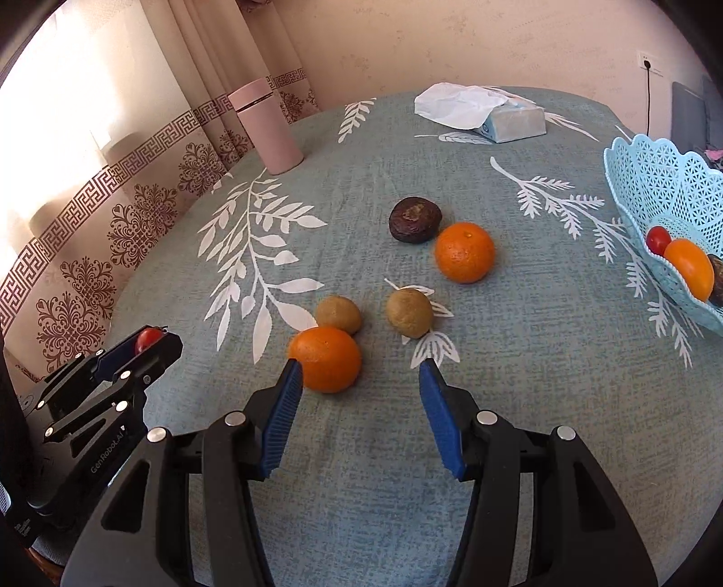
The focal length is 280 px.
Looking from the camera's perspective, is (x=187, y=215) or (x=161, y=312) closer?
(x=161, y=312)

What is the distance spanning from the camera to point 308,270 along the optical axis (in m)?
0.23

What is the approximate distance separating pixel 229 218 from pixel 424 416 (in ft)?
1.12

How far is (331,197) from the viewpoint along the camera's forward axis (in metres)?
0.29

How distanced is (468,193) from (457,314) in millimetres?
130

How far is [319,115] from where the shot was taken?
0.50 metres

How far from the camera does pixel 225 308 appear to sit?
230 millimetres

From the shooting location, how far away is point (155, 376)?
0.410ft

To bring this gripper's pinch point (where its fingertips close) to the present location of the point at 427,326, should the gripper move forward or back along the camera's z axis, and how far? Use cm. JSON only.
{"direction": "forward", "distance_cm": 2.1}

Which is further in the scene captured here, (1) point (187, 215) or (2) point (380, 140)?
(1) point (187, 215)

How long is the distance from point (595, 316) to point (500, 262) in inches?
3.01

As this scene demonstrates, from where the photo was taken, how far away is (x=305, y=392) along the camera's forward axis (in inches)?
6.22

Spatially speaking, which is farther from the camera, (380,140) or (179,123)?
(179,123)

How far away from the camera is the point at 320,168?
0.34 metres

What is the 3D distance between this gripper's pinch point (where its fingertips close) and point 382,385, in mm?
26

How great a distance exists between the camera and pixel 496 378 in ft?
0.42

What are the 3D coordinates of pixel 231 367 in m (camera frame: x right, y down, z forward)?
(-0.094, 0.052, 0.185)

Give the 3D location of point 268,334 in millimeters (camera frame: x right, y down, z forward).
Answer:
(-66, 28, 196)

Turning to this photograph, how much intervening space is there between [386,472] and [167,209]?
25.32 inches

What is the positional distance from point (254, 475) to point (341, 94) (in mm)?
1205

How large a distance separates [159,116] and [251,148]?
0.874 feet

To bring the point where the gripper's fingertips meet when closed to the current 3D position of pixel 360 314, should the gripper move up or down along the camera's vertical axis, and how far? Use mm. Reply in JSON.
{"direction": "up", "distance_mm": 25}

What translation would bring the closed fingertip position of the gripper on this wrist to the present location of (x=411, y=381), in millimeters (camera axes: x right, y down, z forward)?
(28, 10, 15)

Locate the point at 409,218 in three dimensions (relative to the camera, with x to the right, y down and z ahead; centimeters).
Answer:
(3.8, -5.9, 20.1)

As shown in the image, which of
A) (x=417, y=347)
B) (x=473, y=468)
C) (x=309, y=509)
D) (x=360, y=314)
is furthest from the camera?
(x=360, y=314)

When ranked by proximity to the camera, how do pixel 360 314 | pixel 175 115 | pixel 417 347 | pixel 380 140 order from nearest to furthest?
pixel 417 347
pixel 360 314
pixel 380 140
pixel 175 115

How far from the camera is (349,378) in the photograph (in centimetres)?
14.3
